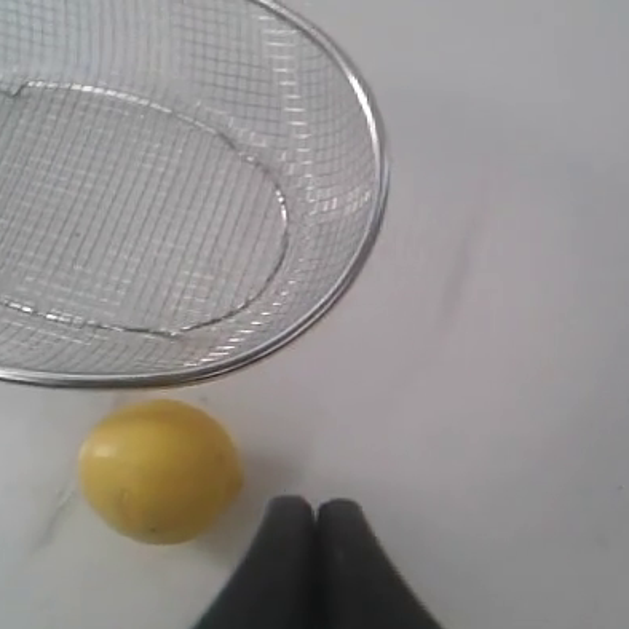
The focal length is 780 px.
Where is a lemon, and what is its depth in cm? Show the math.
Pixel: (160, 474)
Edges: (106, 416), (211, 521)
Apparent size = sqrt((211 - 106)^2 + (521 - 416)^2) = 148 px
Physical size: about 5.9 cm
Depth = focal length * physical size / apparent size = 780 * 5.9 / 148 = 31.1 cm
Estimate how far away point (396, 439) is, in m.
0.35
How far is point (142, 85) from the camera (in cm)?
41.7
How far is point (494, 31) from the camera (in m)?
0.42
